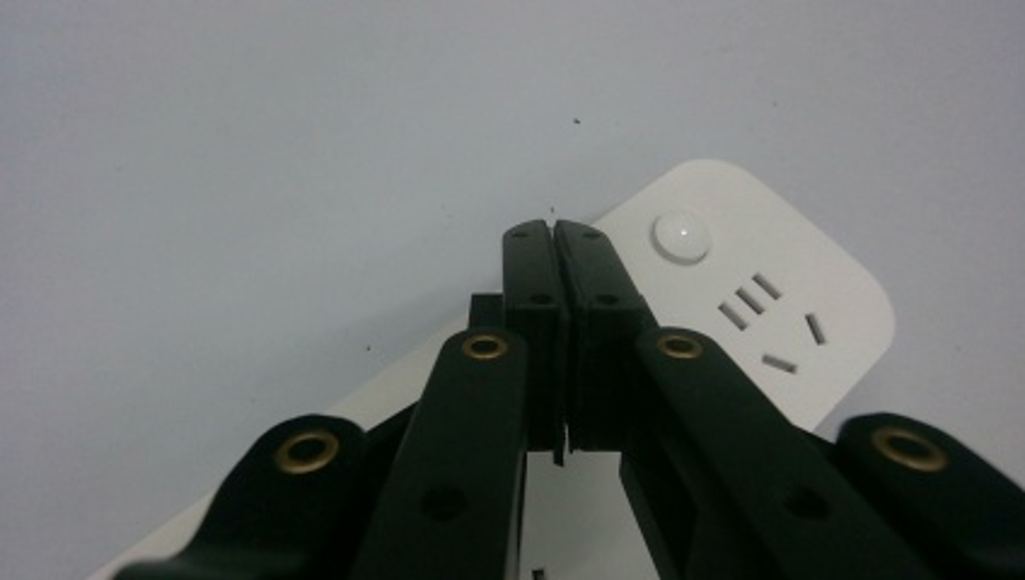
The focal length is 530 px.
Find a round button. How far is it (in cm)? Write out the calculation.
Pixel: (680, 235)
Opposite edges: (653, 239), (709, 239)
Span in the image = 709 - 653 = 56 px
Physical span ≈ 1.4 cm
Depth = focal length * physical span / span in the image = 530 * 1.4 / 56 = 13.2 cm
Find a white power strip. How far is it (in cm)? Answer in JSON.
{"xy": [745, 276], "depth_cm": 12.7}
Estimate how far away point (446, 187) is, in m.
0.176
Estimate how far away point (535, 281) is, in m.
0.089
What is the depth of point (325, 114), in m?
0.188
